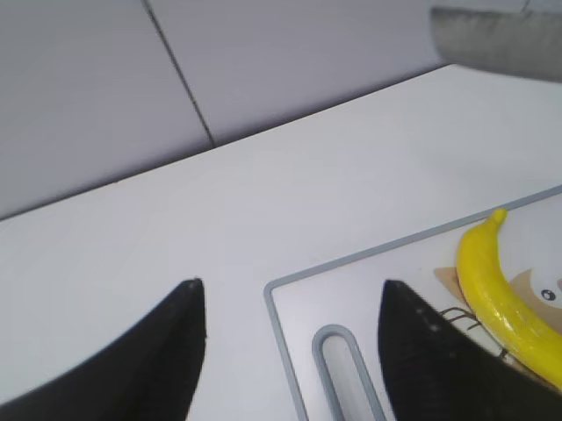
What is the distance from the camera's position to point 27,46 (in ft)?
1.134

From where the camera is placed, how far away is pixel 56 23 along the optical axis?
337 millimetres

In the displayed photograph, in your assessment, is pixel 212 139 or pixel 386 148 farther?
pixel 212 139

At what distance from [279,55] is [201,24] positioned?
0.299 feet

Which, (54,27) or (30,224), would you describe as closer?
(54,27)

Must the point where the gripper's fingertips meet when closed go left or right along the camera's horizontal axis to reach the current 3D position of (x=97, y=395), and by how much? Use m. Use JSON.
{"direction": "left", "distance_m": 0.031}

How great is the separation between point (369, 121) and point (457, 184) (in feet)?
0.396

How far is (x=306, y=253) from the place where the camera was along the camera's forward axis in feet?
1.411

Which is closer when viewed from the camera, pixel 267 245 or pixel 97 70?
pixel 97 70

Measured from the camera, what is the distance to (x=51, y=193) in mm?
495

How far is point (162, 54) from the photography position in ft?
1.288

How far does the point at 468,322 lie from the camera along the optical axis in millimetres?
377

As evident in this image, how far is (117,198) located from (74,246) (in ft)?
0.220

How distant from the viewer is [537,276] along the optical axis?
0.388 meters

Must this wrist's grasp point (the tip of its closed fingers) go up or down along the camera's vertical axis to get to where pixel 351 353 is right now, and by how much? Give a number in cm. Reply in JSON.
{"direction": "down", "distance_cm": 10.4}

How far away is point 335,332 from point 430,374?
1.029ft

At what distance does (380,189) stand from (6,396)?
0.411 m

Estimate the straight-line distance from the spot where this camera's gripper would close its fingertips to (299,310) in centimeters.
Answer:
29.1

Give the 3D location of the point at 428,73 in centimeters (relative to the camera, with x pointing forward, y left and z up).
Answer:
(52.2, -17.4, 14.9)

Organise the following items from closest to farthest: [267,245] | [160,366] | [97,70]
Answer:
[160,366], [97,70], [267,245]

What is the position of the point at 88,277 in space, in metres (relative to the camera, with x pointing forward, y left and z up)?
(0.449, 0.202, -0.083)

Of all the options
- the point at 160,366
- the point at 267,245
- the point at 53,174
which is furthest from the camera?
the point at 53,174

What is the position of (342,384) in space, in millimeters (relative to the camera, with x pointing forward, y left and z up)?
(370, -50, -160)

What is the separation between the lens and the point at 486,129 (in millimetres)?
471

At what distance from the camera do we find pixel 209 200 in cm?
47.4

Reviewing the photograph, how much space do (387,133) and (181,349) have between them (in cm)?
42.3

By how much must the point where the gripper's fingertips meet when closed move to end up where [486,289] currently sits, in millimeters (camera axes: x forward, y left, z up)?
(238, -165, -44)
